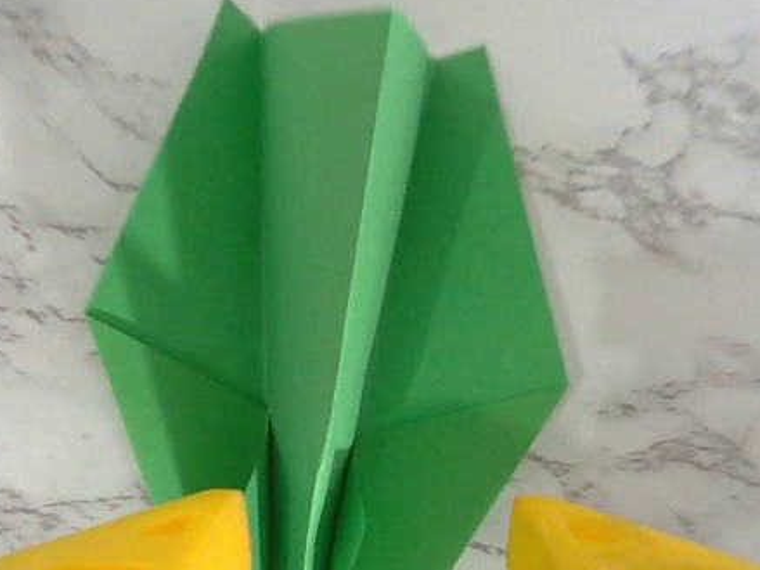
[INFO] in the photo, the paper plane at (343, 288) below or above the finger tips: Above.
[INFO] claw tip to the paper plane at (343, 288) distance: 6.3 centimetres.
